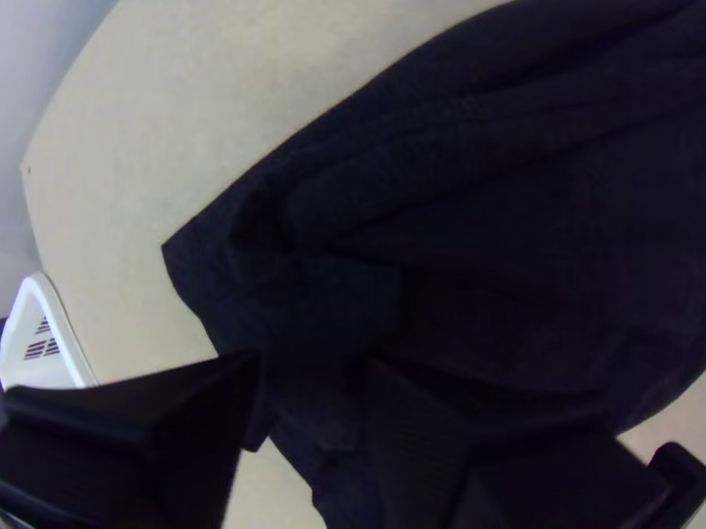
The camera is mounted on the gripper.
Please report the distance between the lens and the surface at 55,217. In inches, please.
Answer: Around 7.9 in.
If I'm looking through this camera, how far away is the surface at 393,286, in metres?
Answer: Around 0.121 m.
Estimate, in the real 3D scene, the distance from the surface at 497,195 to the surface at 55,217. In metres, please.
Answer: Around 0.311 m.
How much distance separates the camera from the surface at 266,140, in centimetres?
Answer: Around 14.1 cm.
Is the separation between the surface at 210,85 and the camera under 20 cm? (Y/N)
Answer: Y.
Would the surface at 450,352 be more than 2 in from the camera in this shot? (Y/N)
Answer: Y.
